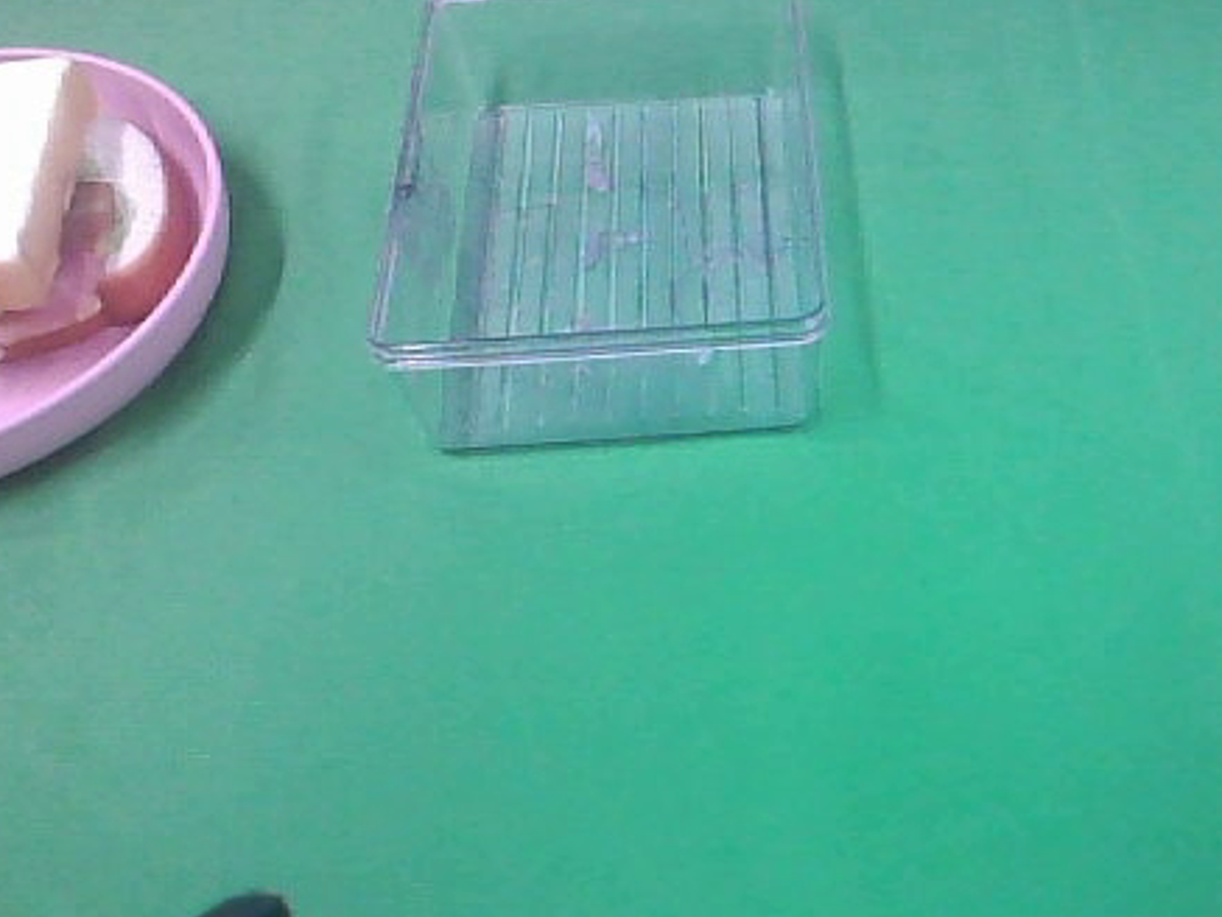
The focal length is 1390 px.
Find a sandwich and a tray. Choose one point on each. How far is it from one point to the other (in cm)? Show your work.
Sandwich: at (4, 197), depth ≈ 45.5 cm
Tray: at (605, 362), depth ≈ 40.8 cm
Offset across the image ≈ 20.9 cm
Depth offset = 45.5 - 40.8 = 4.7 cm
Distance = √(offset across the image² + depth offset²) = √(20.9² + 4.7²) = 21.4 cm
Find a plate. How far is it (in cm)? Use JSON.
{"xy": [177, 297], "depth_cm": 44.0}
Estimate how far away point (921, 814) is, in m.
0.363
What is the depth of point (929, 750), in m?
0.373
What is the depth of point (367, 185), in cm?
50.2
